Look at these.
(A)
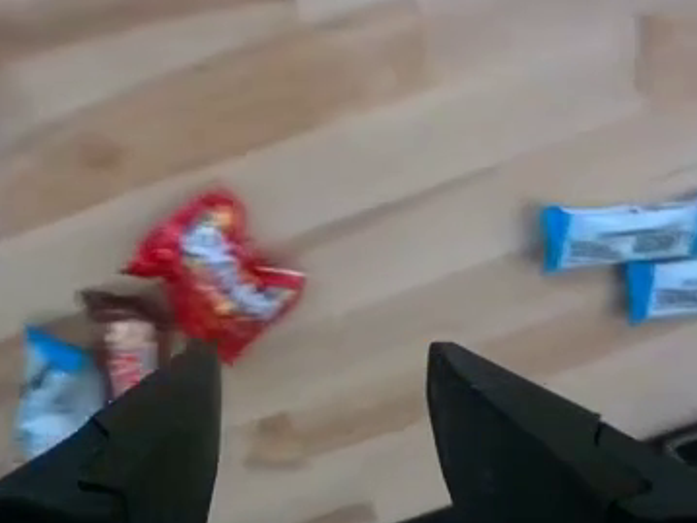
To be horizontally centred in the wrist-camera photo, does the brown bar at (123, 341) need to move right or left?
right
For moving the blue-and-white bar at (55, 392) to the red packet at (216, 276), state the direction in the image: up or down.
up
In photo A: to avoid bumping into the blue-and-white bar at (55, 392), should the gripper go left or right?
right
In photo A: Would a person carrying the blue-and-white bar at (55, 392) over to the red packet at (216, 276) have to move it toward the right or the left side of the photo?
right
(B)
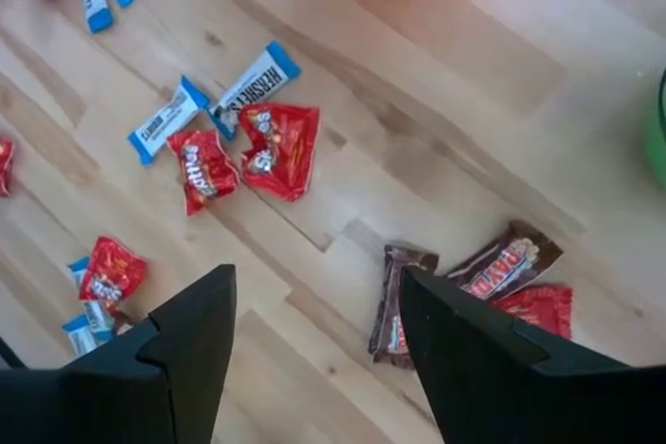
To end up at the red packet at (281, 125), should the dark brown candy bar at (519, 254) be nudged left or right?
left
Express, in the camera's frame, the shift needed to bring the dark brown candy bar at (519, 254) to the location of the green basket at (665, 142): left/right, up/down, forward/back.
6 centimeters right, 7 centimeters up, 5 centimeters back
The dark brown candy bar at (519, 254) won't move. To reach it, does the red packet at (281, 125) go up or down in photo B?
down
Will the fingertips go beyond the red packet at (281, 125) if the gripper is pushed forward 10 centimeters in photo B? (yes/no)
no
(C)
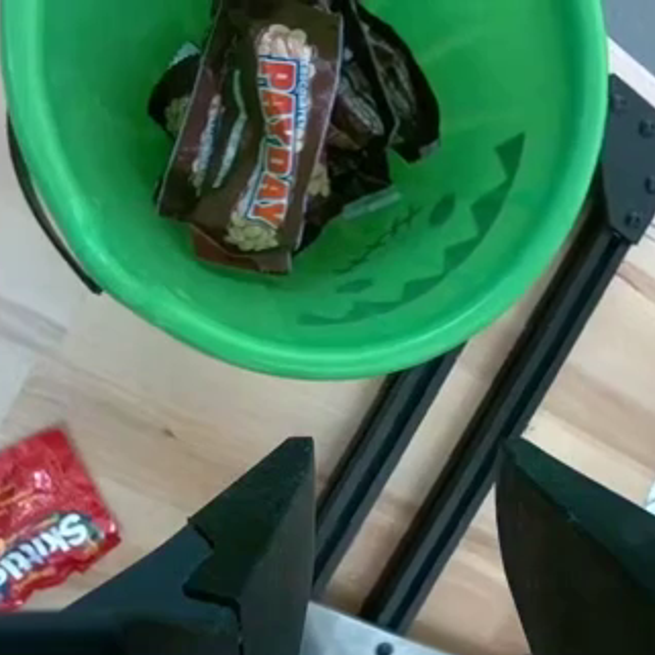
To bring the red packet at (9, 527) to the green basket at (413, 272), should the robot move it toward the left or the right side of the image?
right
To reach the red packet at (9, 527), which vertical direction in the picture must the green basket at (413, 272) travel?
down
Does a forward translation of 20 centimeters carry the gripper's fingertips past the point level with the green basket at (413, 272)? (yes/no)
yes
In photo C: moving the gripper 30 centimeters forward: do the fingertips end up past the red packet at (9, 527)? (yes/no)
yes
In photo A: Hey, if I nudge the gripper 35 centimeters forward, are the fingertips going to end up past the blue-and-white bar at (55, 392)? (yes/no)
yes
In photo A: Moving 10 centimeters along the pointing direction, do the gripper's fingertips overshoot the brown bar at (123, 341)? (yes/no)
no
